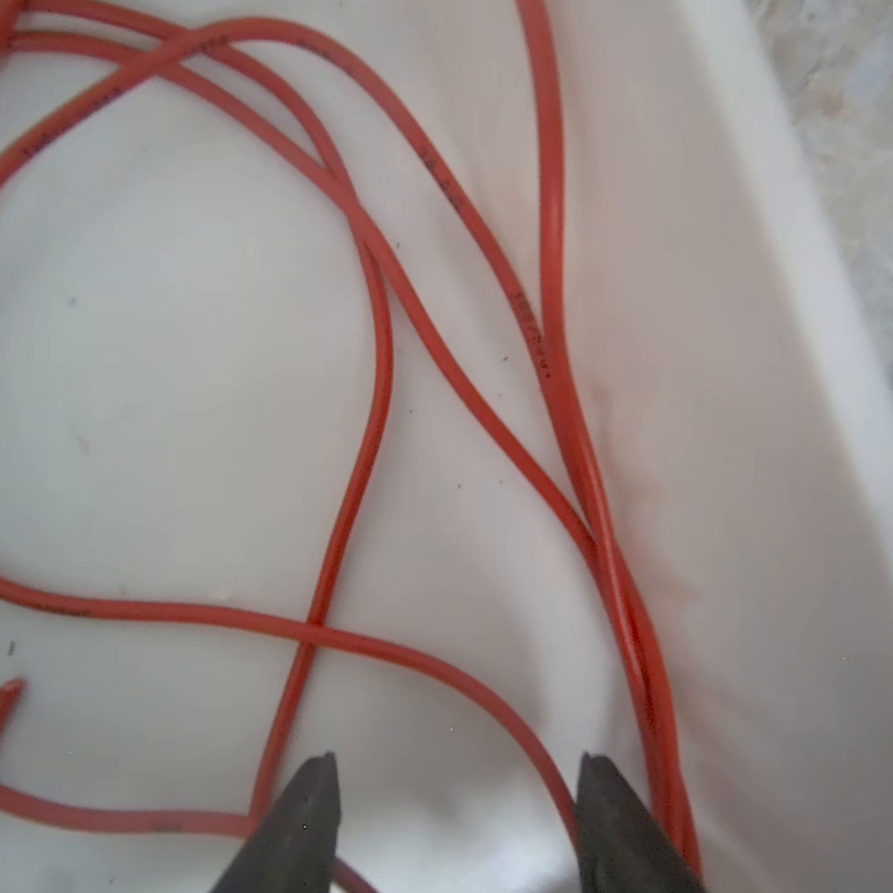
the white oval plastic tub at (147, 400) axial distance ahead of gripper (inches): 1.7
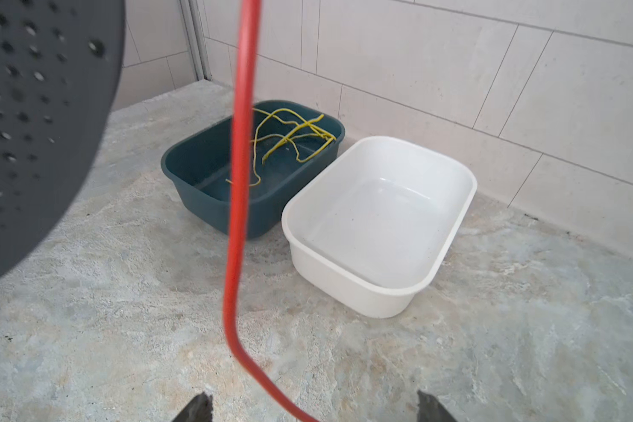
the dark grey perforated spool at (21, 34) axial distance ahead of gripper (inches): 0.6
